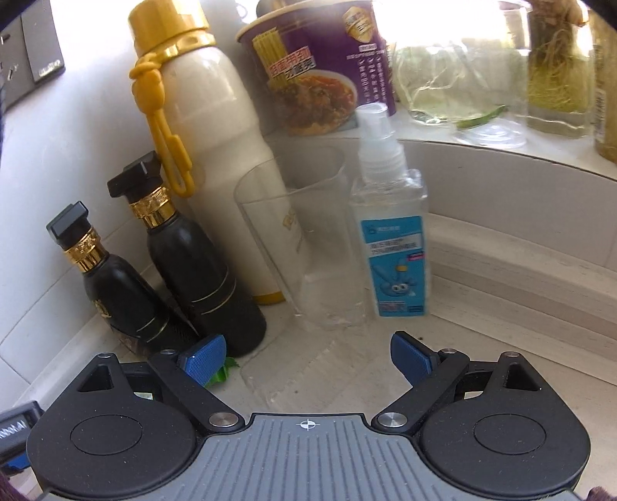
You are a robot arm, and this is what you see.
Question: What depth does the camera see point (x=398, y=253) at?
Answer: roughly 156mm

Question: Pick the farther one: point (x=337, y=473) or point (x=319, y=303).
Answer: point (x=319, y=303)

Question: Compare point (x=297, y=106) with point (x=394, y=230): which one is closer to the camera?
Answer: point (x=394, y=230)

Question: Estimate the camera's range to point (x=445, y=202).
Answer: roughly 166mm

Question: Determine whether point (x=395, y=274) is located at a distance greater than 400mm from the camera.
Answer: no

